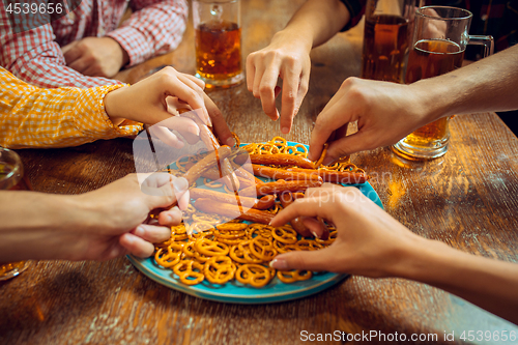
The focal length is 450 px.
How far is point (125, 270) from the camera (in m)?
0.481
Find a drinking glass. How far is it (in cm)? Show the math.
Pixel: (434, 62)
Endpoints: (420, 159), (449, 7)
Span in pixels = sqrt((449 - 420)^2 + (159 - 7)^2) = 155 px
True span: about 21.0 cm
Distance from the camera = focal length * true span / span in pixels = 450 * 21.0 / 155 = 61.0 cm
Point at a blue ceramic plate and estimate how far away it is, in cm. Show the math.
Pixel: (241, 289)
Endpoints: (144, 275), (382, 206)
Span in pixels = sqrt((382 - 144)^2 + (275 - 206)^2) = 248 px
True span: about 24.4 cm
Distance from the camera = focal length * true span / span in pixels = 450 * 24.4 / 248 = 44.3 cm
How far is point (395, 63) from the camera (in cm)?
79.4
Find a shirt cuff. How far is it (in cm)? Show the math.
Pixel: (101, 116)
Endpoints: (80, 96), (125, 136)
Span in pixels = sqrt((125 - 80)^2 + (136 - 96)^2) = 60 px
True span: about 8.3 cm
Distance from the camera = focal length * true span / span in pixels = 450 * 8.3 / 60 = 62.3 cm
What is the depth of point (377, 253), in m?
0.422
